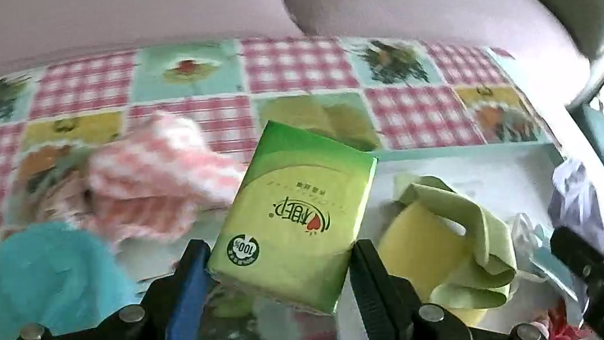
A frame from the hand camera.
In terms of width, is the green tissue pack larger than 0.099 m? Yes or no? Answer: No.
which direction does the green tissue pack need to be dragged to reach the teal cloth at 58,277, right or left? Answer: Left.
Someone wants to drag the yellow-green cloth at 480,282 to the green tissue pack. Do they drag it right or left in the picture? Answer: Left.
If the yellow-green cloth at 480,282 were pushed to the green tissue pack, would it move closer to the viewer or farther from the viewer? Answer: Closer.
